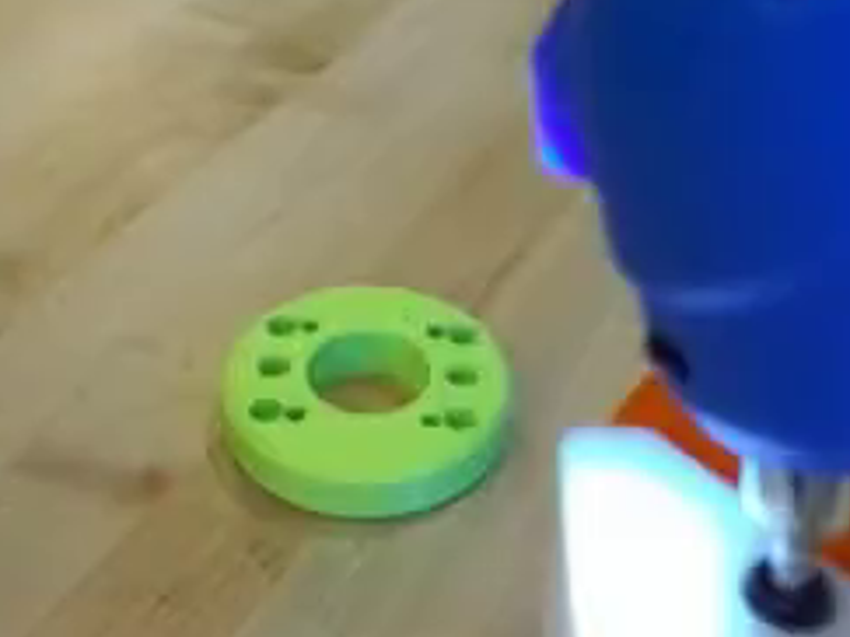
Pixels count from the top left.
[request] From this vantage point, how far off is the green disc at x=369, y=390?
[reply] 0.409 m, roughly.
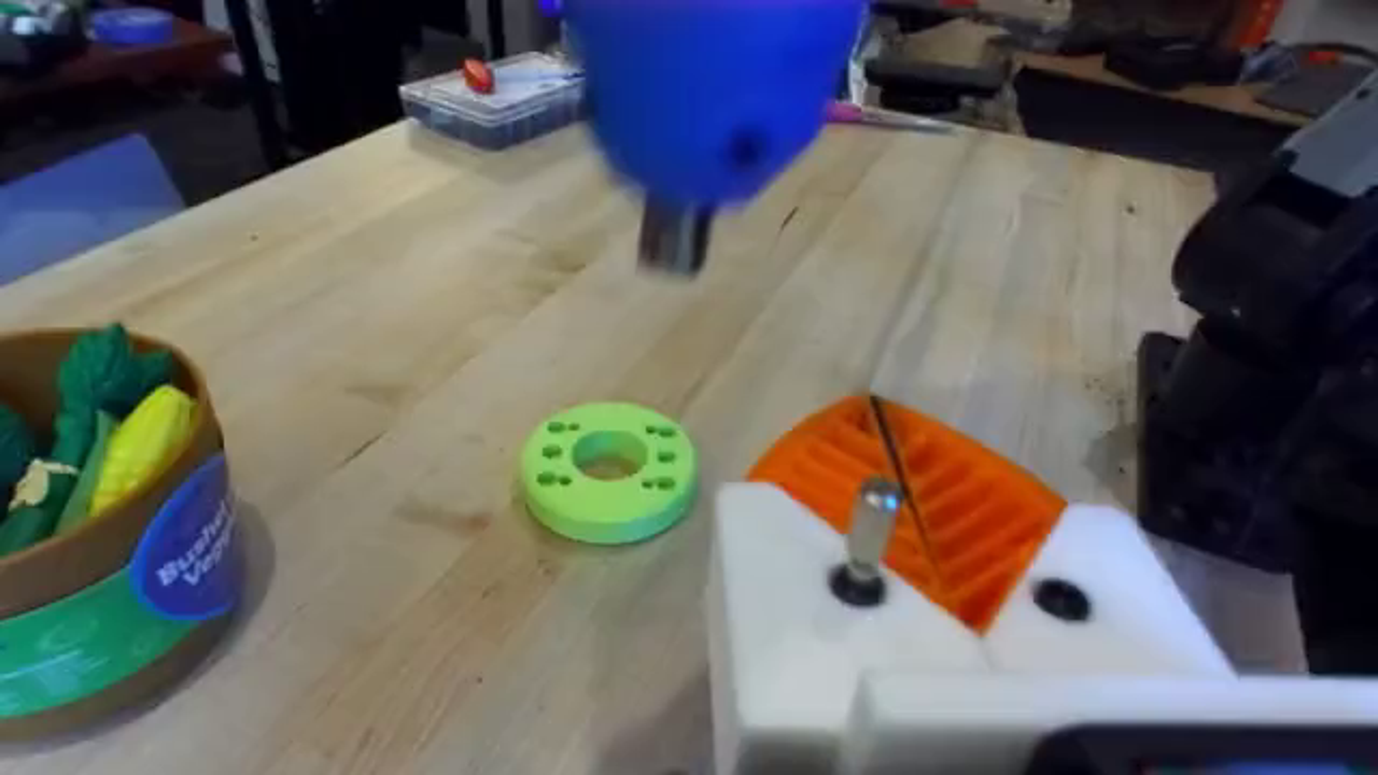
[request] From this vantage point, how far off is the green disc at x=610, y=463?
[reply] 0.412 m, roughly.
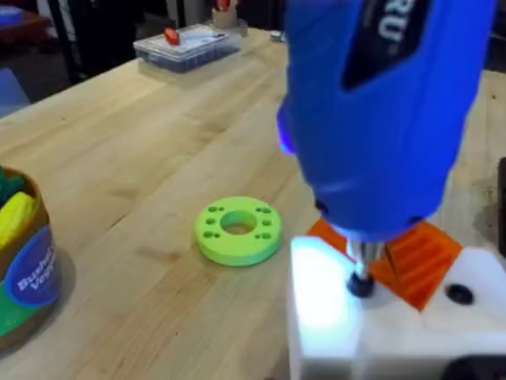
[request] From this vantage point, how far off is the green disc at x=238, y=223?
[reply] 0.414 m, roughly.
